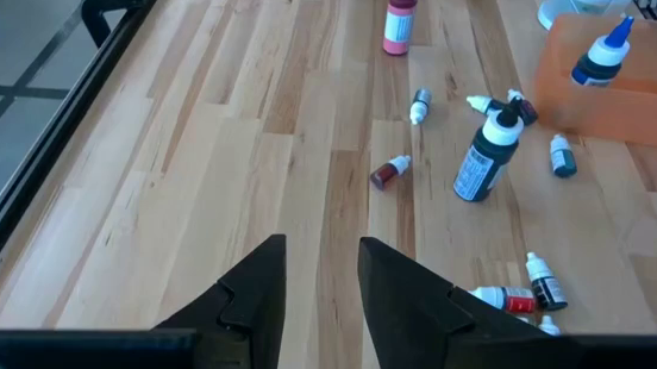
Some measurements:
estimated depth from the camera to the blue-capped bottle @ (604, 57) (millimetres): 346
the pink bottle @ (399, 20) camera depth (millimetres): 469
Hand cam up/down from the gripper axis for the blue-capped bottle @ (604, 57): up
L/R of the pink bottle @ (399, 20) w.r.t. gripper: right
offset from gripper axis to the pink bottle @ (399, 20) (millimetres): right 117, then up 89
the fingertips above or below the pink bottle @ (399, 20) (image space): below
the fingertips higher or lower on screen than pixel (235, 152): lower
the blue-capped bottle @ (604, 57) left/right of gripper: right
